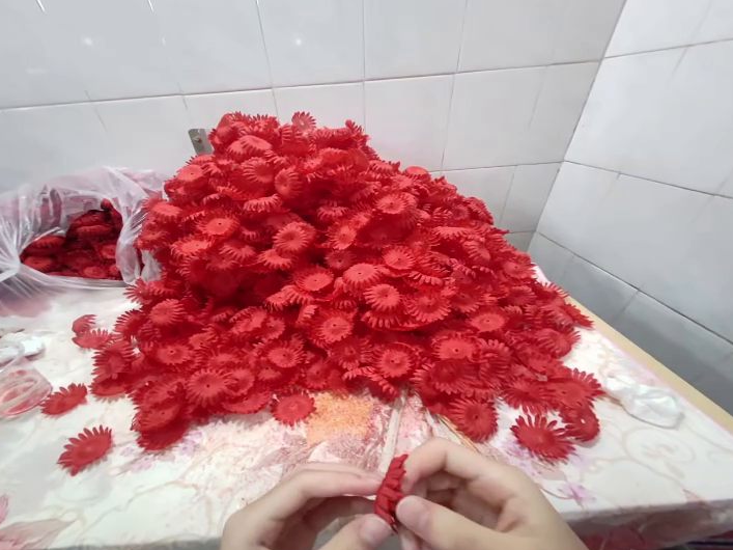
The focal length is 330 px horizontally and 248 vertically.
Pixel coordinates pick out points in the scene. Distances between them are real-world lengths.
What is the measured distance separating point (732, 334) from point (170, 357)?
0.680m

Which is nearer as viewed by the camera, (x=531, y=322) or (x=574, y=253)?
(x=531, y=322)

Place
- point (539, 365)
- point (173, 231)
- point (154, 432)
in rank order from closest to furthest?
point (154, 432) < point (539, 365) < point (173, 231)

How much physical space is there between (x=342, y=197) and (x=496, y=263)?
0.668ft

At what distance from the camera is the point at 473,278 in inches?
14.62

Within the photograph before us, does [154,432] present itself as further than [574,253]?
No

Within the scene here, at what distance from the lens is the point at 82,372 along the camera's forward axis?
32.5 centimetres

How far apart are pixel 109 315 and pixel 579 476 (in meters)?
0.544

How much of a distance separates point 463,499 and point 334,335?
0.552 ft

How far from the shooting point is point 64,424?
0.888 ft

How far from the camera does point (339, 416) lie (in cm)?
28.2

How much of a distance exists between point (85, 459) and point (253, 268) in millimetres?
256

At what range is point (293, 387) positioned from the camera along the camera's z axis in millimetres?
302

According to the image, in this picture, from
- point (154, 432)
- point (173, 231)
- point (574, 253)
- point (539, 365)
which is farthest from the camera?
point (574, 253)

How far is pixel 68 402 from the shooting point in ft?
0.948

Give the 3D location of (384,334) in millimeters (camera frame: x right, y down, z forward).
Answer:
(16, 77, 326)

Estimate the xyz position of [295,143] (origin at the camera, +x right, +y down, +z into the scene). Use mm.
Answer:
(-84, -204, 377)

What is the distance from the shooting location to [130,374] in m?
0.304

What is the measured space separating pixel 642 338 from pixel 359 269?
1.868 feet

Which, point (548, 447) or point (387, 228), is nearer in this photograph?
point (548, 447)

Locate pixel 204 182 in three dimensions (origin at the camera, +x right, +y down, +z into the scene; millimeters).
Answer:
(-182, -138, 350)

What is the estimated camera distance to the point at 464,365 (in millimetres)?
289

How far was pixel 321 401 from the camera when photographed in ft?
0.977
